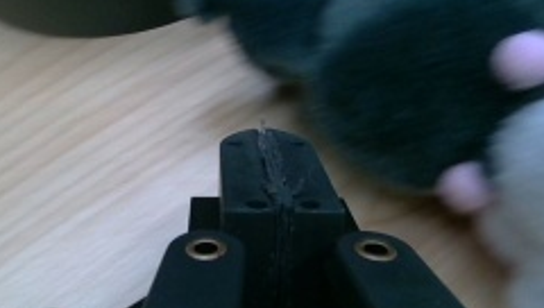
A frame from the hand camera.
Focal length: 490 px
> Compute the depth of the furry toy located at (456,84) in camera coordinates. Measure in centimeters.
roughly 10.4 centimeters
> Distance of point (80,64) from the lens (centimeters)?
roughly 16.2 centimeters
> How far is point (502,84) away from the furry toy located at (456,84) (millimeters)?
roughly 8 millimeters
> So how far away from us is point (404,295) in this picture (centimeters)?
roughly 6.5 centimeters
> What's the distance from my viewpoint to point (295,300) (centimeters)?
roughly 8.1 centimeters
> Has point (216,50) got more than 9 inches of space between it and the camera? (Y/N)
N
